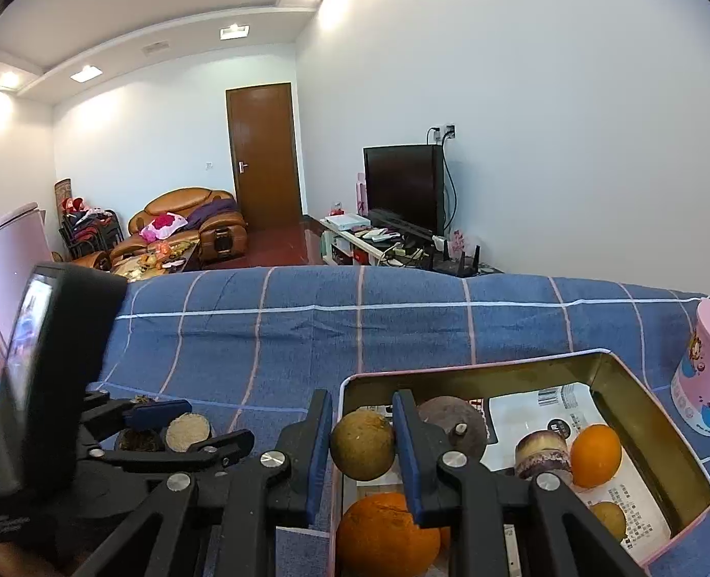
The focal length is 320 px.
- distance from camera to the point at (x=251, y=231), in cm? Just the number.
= 410.9
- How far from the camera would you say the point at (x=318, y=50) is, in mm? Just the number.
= 2700
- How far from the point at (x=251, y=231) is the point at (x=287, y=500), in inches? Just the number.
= 171.8
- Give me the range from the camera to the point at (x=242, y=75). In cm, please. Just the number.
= 334.1
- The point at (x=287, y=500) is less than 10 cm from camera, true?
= Yes
